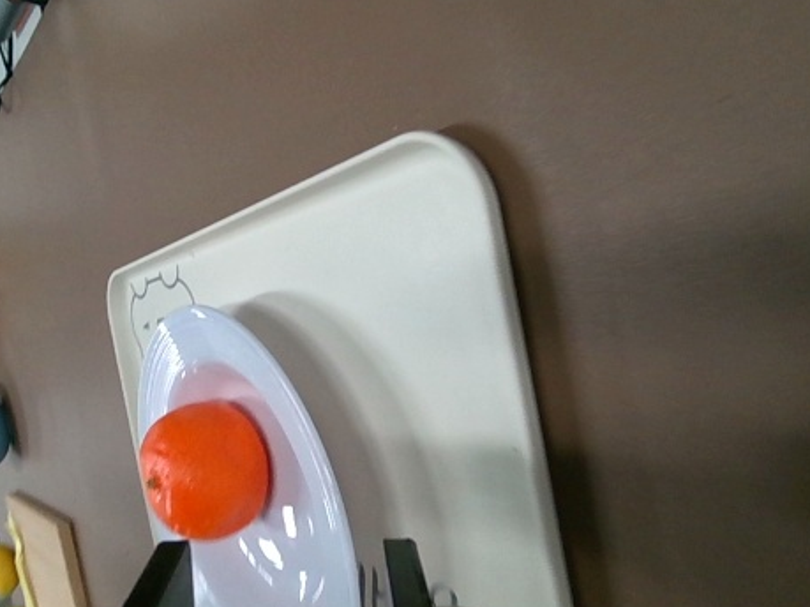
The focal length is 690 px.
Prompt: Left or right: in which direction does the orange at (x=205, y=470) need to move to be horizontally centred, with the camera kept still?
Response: Right

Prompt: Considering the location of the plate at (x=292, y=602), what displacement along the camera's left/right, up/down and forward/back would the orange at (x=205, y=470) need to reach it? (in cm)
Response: 4.2 centimeters to the right, 7.4 centimeters down, 1.9 centimeters forward

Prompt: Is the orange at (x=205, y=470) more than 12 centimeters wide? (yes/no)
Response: No

